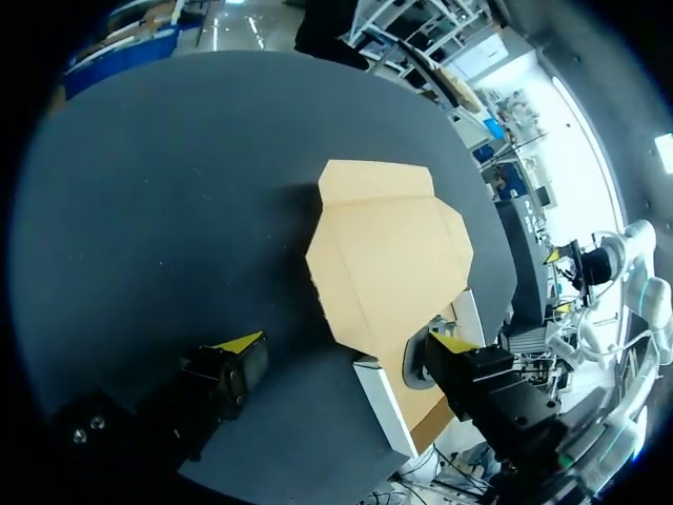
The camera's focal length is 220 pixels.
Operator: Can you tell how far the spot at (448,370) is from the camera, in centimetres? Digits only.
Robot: 8.1
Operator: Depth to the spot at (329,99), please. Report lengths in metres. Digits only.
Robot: 0.288
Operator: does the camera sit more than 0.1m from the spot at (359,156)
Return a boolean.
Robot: true
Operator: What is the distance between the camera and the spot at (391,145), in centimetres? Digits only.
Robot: 33.3
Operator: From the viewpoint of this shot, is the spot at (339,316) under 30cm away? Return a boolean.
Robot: true
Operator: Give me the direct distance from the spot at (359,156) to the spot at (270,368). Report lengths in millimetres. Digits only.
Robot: 274
